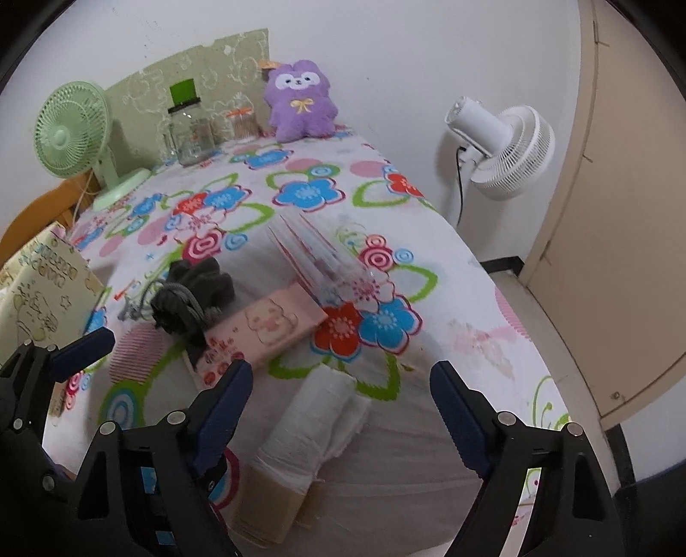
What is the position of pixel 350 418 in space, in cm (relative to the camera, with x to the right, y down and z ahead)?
(0.5, 5.9, 11.6)

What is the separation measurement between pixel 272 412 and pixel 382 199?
0.23 meters

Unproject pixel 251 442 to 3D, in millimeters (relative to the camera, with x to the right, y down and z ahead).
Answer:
(-47, 77, 116)

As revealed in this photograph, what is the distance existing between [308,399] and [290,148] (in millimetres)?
439

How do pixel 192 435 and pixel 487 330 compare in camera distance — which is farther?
pixel 487 330

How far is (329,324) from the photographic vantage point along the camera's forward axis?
16.4 cm

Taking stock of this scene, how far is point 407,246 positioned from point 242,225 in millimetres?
162

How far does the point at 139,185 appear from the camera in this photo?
1.387 ft

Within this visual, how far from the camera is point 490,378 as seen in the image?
13.1 cm

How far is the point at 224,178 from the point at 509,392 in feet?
1.39

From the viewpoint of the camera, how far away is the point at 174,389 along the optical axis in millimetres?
135

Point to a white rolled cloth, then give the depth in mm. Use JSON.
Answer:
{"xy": [317, 424], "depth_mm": 108}

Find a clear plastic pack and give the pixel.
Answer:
[317, 253]

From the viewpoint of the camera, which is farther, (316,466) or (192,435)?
(316,466)

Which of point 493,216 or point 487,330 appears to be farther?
point 493,216

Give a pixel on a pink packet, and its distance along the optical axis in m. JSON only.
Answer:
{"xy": [266, 330], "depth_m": 0.152}

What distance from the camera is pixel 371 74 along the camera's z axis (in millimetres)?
475

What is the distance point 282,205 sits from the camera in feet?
0.88

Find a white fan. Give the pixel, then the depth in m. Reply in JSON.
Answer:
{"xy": [501, 150], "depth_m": 0.471}

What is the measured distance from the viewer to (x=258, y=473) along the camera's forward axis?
0.295ft

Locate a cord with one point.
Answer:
(189, 298)

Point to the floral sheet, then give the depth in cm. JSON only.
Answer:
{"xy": [428, 463], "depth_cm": 10.5}

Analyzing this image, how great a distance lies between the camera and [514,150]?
1.411ft
